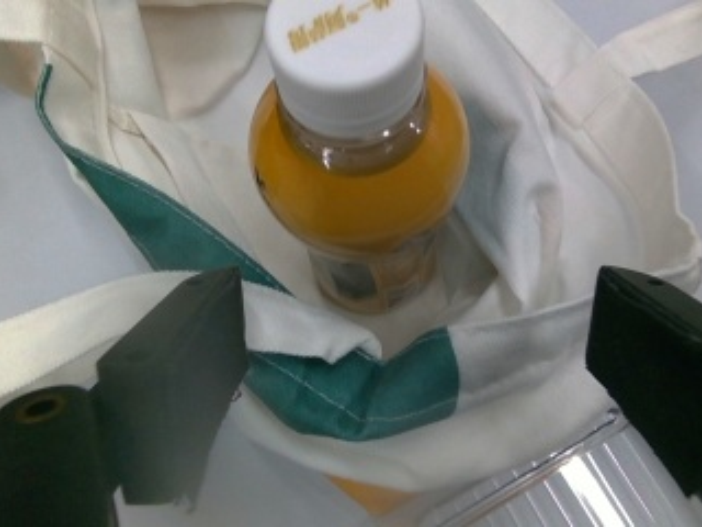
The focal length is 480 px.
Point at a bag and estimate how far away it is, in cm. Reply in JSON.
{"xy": [411, 398], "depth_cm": 13.7}
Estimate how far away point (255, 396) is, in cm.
16.7
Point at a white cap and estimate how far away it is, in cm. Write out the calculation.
Location: (345, 47)
Opposite edges: (273, 69), (422, 69)
Size in the image = 422 - 273 = 149 px
Physical size ≈ 2.7 cm
Distance = focal length * physical size / size in the image = 480 * 2.7 / 149 = 8.7 cm
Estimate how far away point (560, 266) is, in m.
0.176
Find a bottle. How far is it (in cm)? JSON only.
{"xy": [360, 132], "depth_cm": 9.5}
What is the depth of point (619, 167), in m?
0.195
